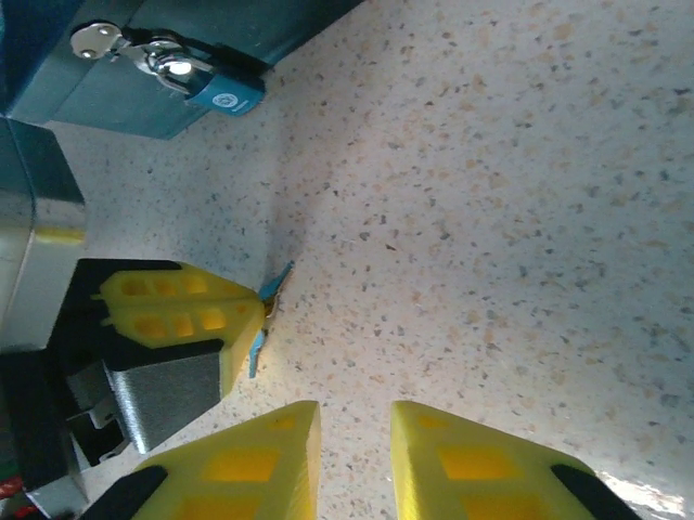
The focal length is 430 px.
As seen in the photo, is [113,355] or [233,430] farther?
[113,355]

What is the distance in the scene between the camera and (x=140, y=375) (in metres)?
0.129

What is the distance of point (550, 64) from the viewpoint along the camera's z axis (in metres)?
0.112

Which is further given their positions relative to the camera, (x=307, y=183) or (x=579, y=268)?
(x=307, y=183)

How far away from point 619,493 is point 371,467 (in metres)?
0.081

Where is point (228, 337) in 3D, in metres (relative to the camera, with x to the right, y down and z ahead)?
(-0.044, 0.027, 0.155)

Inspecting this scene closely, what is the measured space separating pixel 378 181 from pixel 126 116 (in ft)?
0.448

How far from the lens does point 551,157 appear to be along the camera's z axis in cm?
11.3

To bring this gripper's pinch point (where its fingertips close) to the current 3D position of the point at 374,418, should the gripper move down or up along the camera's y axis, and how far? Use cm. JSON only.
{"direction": "down", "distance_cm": 2.2}

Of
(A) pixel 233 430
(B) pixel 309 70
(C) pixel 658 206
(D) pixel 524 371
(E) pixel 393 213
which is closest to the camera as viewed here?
(A) pixel 233 430

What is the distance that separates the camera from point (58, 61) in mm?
151

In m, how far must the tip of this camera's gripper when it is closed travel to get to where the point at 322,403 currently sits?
0.083

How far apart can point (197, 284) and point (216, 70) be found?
0.085 m

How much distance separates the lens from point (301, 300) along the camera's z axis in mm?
176

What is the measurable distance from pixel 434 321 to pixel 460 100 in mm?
69

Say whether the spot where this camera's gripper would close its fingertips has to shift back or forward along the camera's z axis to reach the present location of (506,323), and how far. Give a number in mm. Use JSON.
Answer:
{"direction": "forward", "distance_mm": 30}

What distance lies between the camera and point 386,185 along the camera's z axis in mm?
147

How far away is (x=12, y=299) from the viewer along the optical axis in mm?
99

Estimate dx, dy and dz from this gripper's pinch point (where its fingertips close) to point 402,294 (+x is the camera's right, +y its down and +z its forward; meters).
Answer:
(0.017, -0.024, 0.052)

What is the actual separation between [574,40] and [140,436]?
18.0 centimetres

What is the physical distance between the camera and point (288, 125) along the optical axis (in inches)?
6.96

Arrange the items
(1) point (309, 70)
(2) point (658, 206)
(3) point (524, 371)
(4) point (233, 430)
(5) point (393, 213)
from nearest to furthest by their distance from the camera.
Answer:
(4) point (233, 430)
(2) point (658, 206)
(3) point (524, 371)
(5) point (393, 213)
(1) point (309, 70)

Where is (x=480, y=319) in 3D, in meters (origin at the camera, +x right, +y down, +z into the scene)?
(0.040, 0.016, 0.128)

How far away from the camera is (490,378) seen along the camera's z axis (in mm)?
127

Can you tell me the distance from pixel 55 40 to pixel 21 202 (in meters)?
0.091

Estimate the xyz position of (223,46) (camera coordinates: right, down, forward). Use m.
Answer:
(-0.048, -0.084, 0.162)
